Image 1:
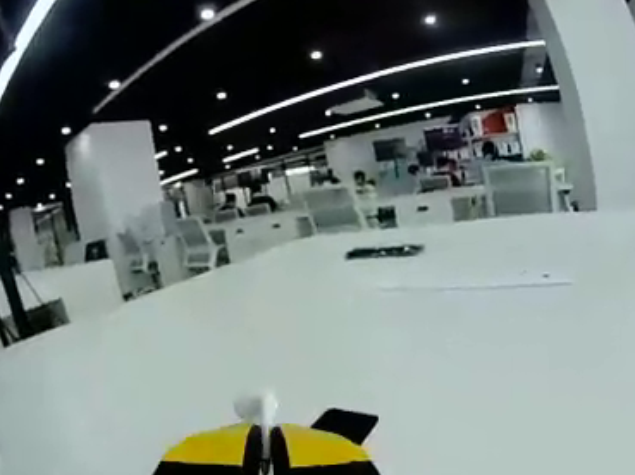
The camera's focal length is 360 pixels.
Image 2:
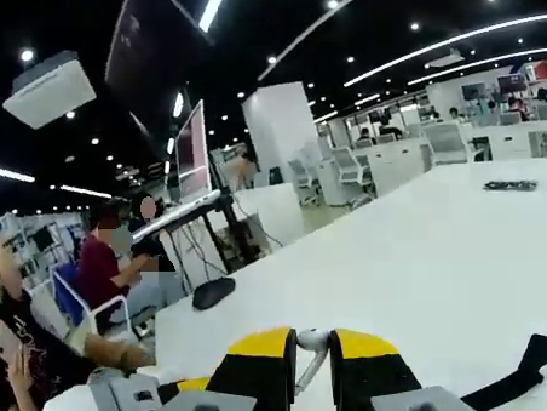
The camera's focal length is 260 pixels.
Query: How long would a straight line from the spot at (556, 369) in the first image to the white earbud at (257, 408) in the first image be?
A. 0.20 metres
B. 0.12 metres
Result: A
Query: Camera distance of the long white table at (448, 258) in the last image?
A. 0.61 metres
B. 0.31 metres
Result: B
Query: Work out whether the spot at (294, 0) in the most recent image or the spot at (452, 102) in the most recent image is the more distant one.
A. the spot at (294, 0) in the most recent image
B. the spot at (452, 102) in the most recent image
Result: B
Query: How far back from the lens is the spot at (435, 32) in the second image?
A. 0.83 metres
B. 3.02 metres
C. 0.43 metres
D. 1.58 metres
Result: B
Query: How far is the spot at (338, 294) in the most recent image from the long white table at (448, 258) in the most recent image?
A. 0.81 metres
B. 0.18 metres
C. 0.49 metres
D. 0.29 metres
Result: B
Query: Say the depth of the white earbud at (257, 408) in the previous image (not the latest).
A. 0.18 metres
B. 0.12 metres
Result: B
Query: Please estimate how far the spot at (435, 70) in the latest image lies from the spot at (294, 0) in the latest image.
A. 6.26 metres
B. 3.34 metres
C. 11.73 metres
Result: B
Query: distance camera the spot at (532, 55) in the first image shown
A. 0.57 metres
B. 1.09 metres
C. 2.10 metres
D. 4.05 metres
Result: D
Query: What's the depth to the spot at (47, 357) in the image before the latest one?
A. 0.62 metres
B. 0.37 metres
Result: B
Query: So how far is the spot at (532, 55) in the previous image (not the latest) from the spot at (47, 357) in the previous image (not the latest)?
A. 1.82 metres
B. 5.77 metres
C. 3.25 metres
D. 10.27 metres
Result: B
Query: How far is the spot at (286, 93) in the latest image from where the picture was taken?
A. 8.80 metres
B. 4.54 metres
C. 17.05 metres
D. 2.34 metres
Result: B
